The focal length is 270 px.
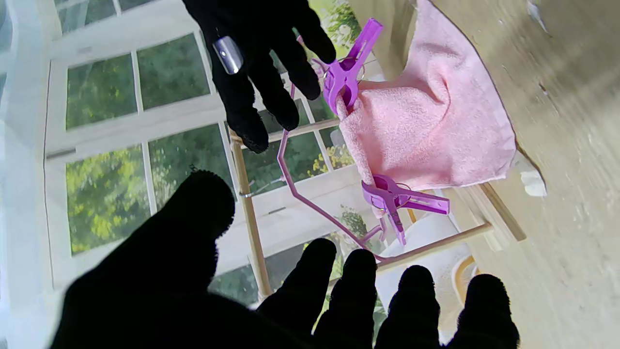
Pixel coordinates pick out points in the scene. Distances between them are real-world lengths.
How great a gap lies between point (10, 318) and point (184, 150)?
0.478m

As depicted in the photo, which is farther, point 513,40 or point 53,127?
point 53,127

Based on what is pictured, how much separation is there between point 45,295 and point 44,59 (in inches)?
23.92

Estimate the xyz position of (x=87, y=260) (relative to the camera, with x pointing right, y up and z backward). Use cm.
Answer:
(-49.5, -18.3, -56.4)

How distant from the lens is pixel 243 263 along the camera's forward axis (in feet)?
1.977

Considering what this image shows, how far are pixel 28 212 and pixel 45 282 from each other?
0.165m

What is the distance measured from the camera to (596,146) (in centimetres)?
21.0

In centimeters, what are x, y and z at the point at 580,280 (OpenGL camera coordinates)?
(26.8, -10.7, -26.4)

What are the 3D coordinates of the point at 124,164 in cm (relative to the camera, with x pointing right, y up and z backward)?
(-46.2, 2.8, -62.9)

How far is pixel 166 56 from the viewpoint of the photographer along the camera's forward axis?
0.718 meters

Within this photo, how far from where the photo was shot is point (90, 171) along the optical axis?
619 mm

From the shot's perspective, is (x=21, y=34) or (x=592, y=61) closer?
(x=592, y=61)

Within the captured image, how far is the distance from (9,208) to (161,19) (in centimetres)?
59.9

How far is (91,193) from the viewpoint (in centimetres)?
60.4

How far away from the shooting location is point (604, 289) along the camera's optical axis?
24.2 cm

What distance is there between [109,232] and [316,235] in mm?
464

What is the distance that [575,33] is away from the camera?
19.7 cm

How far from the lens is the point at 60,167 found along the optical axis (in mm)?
616

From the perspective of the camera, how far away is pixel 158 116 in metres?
0.669

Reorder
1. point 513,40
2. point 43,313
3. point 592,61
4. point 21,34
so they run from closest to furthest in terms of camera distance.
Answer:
point 592,61 < point 513,40 < point 43,313 < point 21,34

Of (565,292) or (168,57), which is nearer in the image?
(565,292)

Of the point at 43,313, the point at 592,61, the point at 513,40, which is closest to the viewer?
the point at 592,61

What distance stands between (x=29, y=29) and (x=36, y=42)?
0.057m
